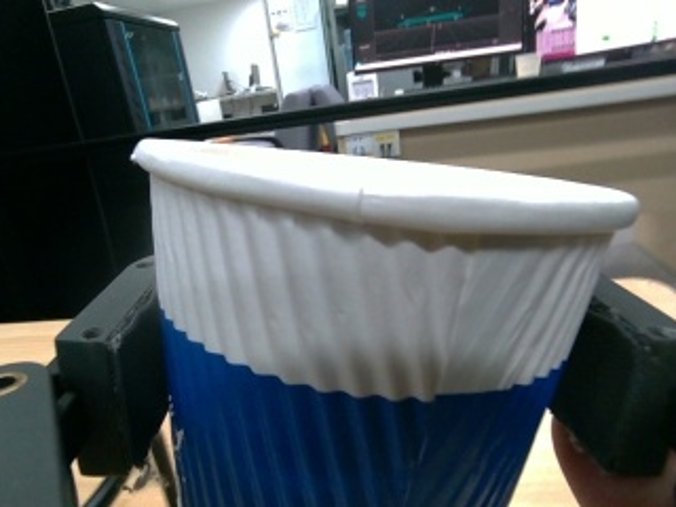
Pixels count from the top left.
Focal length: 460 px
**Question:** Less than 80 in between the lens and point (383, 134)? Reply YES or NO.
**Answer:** YES

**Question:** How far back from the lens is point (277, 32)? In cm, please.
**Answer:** 401.2 cm

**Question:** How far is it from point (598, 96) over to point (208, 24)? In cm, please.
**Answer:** 373.2 cm

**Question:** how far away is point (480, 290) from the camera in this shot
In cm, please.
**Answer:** 5.4 cm

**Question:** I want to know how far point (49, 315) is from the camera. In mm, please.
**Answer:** 1412 mm

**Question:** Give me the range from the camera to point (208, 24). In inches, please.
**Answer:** 161.7 in

